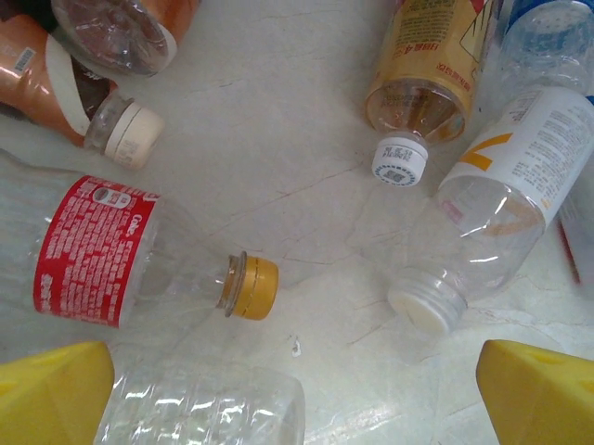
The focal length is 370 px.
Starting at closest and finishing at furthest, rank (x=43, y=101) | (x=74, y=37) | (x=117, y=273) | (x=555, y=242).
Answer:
(x=117, y=273), (x=43, y=101), (x=74, y=37), (x=555, y=242)

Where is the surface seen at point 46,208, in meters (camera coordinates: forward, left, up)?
(0.132, 0.090, 0.006)

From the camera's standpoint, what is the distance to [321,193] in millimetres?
235

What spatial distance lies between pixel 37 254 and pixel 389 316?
0.190 m

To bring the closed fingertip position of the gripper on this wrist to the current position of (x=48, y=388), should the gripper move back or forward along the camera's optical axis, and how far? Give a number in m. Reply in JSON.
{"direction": "back", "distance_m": 0.023}

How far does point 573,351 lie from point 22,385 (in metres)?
0.341

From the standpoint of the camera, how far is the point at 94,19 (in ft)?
0.574

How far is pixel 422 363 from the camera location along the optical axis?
0.232 meters

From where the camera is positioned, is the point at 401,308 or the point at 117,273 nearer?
the point at 117,273

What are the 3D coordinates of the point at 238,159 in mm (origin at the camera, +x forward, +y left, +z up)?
(222, 32, 39)

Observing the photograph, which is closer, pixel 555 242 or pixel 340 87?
pixel 340 87

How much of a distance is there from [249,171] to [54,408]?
0.167 m

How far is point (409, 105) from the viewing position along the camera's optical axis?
0.692 feet

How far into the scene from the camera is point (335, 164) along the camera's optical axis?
0.798 ft

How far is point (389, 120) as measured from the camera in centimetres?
22.4

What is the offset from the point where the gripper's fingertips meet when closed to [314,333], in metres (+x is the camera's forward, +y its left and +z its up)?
(0.121, -0.012, -0.029)

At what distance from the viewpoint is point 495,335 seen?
255mm

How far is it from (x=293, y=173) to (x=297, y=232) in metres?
0.038

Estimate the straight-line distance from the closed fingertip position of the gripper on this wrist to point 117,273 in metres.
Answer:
0.080

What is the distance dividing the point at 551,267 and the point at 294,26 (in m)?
0.270

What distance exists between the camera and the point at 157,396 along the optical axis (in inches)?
5.52

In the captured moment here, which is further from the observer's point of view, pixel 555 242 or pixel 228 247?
pixel 555 242

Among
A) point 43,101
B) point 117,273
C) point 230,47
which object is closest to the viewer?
point 117,273

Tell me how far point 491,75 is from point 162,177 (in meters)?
0.282

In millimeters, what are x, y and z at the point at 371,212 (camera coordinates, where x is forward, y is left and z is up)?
(244, -53, 7)

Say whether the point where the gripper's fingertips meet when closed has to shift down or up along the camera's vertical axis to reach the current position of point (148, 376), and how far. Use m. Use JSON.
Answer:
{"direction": "down", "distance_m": 0.025}

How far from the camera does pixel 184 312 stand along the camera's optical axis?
19.4 cm
